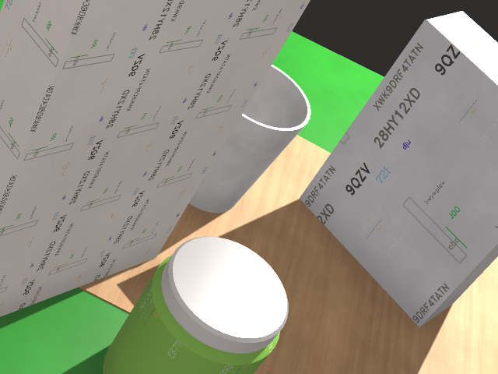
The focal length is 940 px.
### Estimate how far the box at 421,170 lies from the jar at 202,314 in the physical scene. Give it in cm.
29.0 centimeters

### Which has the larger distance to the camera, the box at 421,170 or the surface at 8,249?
the box at 421,170

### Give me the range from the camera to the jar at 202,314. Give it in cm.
55.6 centimeters

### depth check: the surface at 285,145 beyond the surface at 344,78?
no

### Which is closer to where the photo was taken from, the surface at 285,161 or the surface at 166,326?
the surface at 166,326

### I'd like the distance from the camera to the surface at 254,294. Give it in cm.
58.7 centimeters

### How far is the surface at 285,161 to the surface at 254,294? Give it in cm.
32.5 centimeters

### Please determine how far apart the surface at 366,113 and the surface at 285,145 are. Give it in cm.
8.6 centimeters

